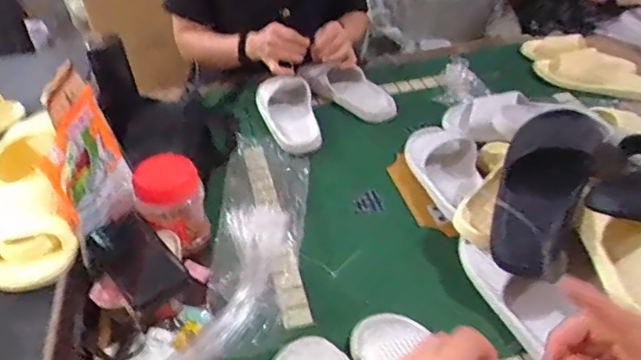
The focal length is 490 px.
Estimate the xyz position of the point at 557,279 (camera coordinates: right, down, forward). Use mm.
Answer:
(295, 123, 610)

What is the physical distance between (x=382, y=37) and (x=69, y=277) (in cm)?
100.5

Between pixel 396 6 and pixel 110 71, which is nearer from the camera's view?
pixel 110 71

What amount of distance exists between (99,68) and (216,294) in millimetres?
478

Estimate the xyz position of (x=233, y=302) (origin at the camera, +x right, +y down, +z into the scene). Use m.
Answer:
(-0.116, 0.163, 0.652)

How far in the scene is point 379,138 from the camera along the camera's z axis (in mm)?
983

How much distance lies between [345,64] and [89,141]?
54.6 centimetres

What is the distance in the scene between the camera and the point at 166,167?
2.157 feet

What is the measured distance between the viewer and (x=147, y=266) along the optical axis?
2.501ft

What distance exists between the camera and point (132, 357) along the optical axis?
0.61 metres

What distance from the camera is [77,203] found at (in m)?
0.64

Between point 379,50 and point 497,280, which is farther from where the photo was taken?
point 379,50

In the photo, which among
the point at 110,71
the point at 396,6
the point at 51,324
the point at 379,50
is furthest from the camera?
the point at 396,6

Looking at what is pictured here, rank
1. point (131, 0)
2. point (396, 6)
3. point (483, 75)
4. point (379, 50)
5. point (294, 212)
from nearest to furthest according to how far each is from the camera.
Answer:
point (294, 212) < point (483, 75) < point (379, 50) < point (396, 6) < point (131, 0)

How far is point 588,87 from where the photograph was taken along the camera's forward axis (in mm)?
1047

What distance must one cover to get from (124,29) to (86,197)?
1.74 metres

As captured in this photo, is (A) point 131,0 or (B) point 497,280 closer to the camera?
(B) point 497,280

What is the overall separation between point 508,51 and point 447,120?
1.113ft

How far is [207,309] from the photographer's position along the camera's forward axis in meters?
0.65

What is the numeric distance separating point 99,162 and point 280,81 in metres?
0.42

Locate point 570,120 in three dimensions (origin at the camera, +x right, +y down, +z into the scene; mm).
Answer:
(372, -88, 730)

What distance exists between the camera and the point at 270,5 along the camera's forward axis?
1.29 meters

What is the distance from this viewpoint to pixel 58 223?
0.58 metres
